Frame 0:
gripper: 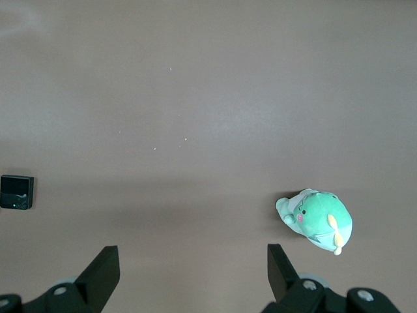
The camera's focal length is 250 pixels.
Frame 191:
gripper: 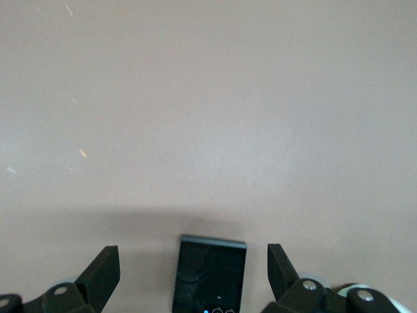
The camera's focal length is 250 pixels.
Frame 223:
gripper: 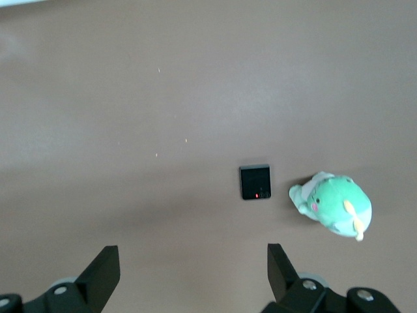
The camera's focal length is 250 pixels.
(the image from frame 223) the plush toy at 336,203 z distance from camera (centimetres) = 44.4
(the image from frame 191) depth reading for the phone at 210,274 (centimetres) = 27.0
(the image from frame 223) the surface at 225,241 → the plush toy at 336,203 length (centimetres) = 30.1
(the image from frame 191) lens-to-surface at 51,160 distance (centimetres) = 28.4
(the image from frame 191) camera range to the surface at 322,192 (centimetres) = 28.2
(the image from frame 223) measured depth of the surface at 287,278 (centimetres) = 11.4
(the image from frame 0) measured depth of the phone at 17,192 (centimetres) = 63.0
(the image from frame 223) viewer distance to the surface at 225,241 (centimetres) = 64.3
